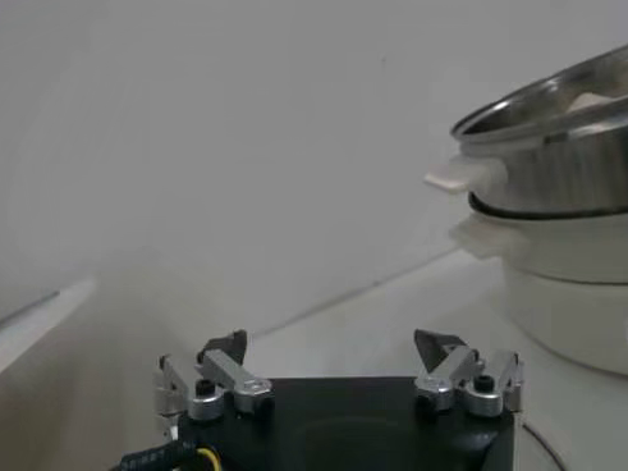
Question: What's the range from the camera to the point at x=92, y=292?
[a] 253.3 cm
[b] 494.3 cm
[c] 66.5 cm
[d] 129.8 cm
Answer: [c]

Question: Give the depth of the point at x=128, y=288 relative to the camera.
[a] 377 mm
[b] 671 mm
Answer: [b]

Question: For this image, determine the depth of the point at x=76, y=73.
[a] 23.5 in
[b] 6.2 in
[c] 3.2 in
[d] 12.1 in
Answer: [a]

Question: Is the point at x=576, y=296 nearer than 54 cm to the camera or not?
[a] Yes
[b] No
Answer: [a]

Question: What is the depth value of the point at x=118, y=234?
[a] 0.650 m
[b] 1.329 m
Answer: [a]

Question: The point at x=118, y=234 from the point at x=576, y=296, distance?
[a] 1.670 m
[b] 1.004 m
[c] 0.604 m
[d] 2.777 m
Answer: [c]

